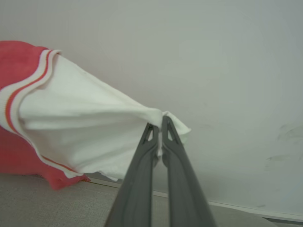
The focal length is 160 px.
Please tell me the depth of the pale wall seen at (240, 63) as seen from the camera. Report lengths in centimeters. Approximately 25 cm.
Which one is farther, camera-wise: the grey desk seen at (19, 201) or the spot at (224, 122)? The farther one is the spot at (224, 122).
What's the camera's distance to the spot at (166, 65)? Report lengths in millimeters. Maybe 258 mm.
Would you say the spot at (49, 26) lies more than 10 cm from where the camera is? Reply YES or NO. YES
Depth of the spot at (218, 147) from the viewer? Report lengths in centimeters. The camera is 37 cm from the spot at (218, 147).
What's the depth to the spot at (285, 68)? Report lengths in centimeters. 24 cm, roughly.
